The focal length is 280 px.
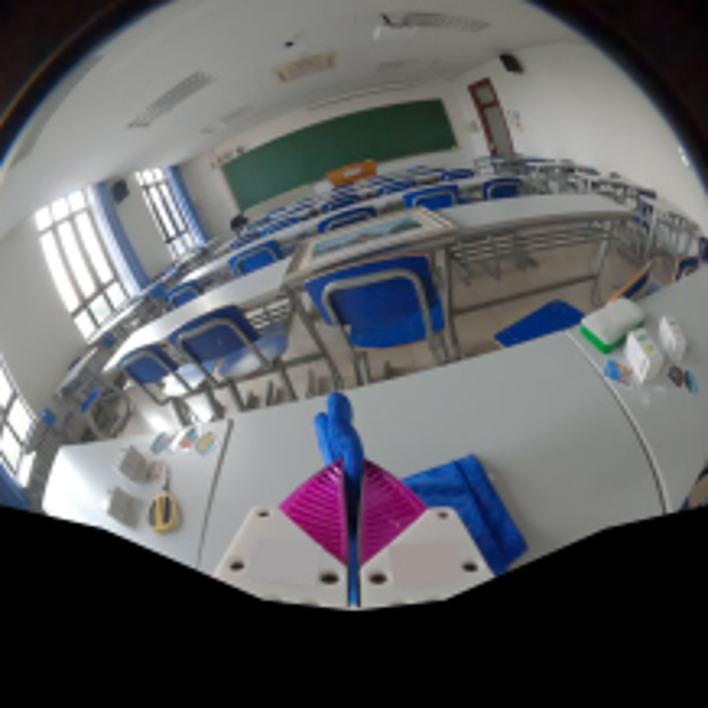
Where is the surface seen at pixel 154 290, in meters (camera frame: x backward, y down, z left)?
(-3.227, -0.898, 2.839)

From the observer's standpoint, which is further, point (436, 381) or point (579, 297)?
point (579, 297)

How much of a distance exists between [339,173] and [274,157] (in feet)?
6.600

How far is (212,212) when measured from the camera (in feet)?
19.395

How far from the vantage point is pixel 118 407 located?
2465 mm

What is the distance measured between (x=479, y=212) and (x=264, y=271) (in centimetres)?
100.1

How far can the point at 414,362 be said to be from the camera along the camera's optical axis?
163.2 centimetres

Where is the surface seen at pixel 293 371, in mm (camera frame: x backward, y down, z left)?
(-1928, 122, 413)

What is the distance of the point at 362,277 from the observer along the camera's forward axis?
79.2 cm

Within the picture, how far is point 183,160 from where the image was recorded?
4761 millimetres

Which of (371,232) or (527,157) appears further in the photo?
(527,157)

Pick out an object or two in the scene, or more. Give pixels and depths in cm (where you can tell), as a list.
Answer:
- white worktop (592, 446)
- green chalkboard (339, 151): 532.0 cm
- white tabletop (543, 430): 28.3 cm

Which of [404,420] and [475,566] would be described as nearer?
[475,566]

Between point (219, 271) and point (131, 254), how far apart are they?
10.780 ft

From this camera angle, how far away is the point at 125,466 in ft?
1.367

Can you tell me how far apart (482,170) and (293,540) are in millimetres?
6541

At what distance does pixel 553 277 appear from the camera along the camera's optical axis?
1.773 meters

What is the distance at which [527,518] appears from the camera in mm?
213
